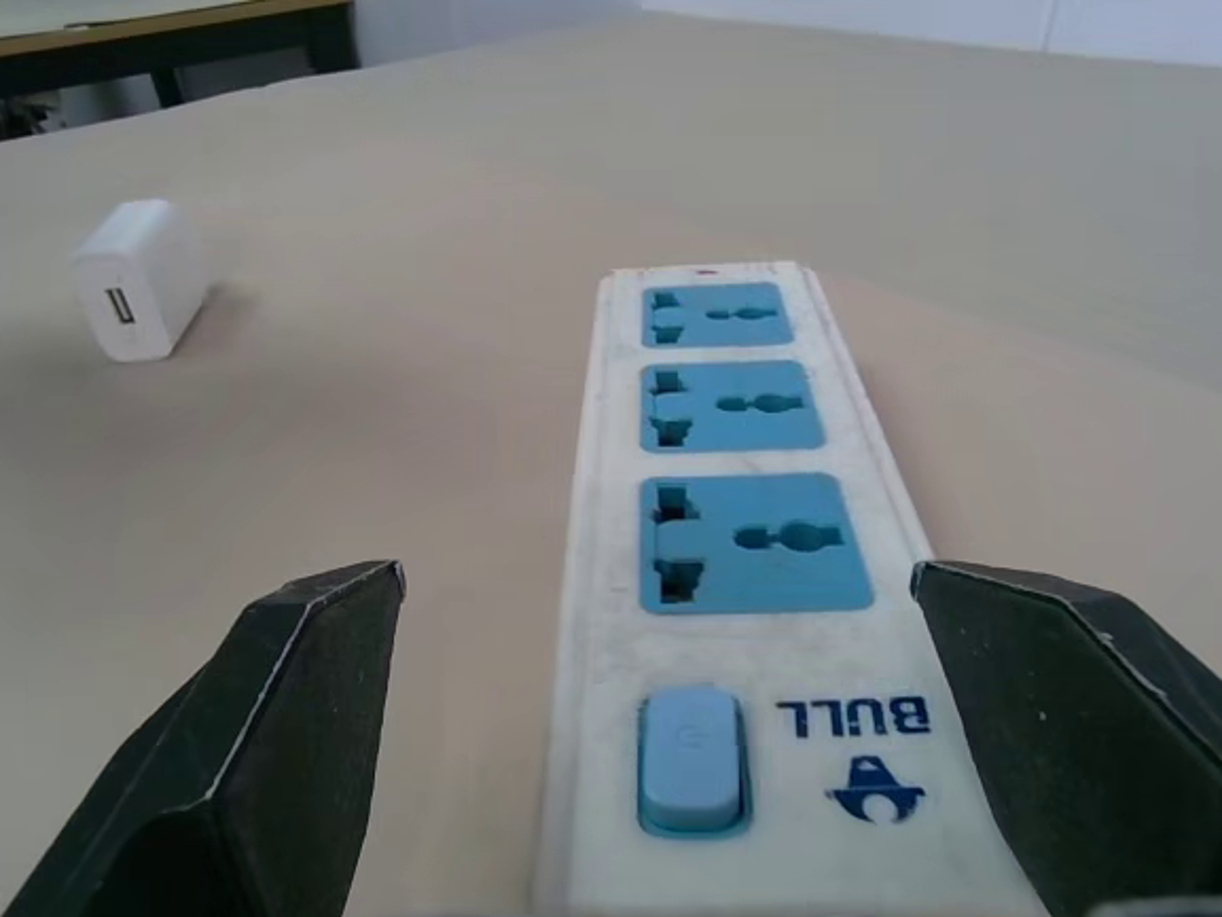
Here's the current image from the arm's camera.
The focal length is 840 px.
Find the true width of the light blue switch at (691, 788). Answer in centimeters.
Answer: about 1.1 cm
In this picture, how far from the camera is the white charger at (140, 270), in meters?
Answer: about 0.258 m
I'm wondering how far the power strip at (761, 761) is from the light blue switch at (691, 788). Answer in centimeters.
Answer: about 1.0 cm
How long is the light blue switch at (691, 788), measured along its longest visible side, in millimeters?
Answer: about 18 mm
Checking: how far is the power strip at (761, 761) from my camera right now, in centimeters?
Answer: about 9.6 cm
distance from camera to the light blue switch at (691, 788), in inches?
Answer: about 3.6 in
